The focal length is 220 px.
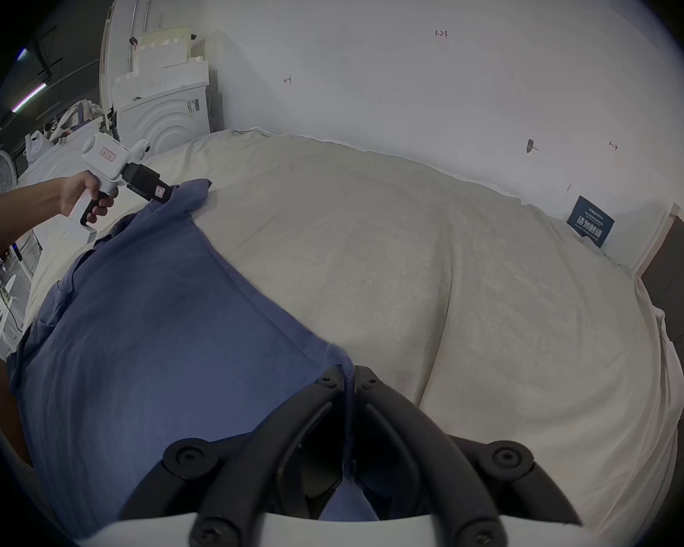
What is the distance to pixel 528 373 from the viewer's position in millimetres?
153

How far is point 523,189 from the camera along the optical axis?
51.1 cm

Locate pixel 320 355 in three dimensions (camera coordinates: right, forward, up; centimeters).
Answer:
(-1.7, 16.5, -6.3)

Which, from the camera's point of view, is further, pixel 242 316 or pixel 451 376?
pixel 242 316

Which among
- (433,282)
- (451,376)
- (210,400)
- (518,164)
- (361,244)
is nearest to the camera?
(210,400)

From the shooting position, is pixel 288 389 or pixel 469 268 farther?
pixel 469 268

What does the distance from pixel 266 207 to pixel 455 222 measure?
31.5cm

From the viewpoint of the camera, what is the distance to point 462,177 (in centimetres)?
57.7

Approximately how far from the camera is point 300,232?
0.296m

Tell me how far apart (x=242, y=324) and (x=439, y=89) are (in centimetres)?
78.2

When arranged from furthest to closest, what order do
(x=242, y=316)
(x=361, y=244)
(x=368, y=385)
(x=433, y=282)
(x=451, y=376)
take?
(x=361, y=244), (x=433, y=282), (x=242, y=316), (x=451, y=376), (x=368, y=385)

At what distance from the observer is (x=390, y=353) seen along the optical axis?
0.180 m

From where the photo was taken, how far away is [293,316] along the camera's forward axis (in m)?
0.204

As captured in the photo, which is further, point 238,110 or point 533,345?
point 238,110

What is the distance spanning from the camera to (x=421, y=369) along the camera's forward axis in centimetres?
16.9

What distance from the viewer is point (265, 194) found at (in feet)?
1.242

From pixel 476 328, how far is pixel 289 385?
18.2 centimetres

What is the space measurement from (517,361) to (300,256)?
26.7cm

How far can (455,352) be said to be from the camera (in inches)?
7.00

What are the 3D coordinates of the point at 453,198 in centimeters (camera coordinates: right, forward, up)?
(23.4, 41.1, 15.8)

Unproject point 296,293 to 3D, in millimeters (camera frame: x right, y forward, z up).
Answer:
(-46, 224, -20)

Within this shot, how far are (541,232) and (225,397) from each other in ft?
1.984

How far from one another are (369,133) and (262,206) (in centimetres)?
58.7
